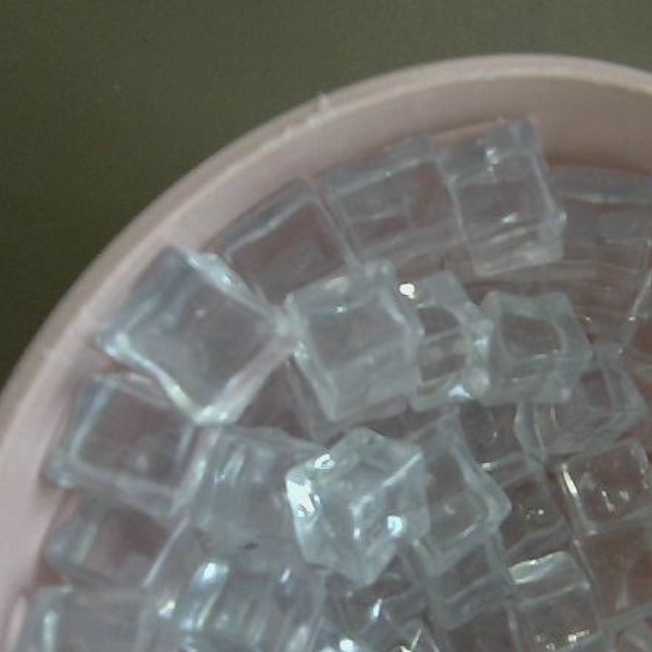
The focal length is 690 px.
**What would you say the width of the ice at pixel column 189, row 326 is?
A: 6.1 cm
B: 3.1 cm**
B: 3.1 cm

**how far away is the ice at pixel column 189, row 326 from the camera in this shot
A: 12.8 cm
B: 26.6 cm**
A: 12.8 cm

